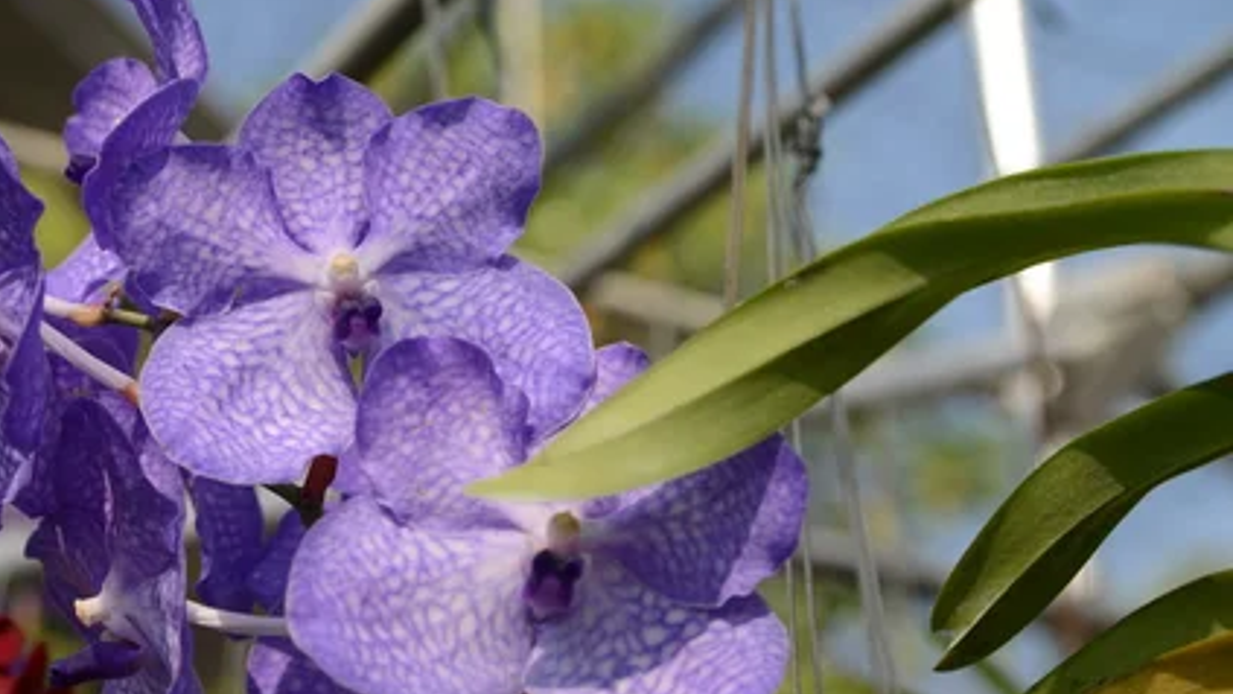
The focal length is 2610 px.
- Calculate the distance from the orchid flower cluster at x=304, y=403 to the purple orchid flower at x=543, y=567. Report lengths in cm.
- 6.2 centimetres
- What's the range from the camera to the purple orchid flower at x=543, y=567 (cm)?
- 49.7 centimetres
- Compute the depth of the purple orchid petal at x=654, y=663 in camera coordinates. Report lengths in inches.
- 19.5 inches
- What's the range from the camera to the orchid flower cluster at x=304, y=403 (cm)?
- 52.4 centimetres
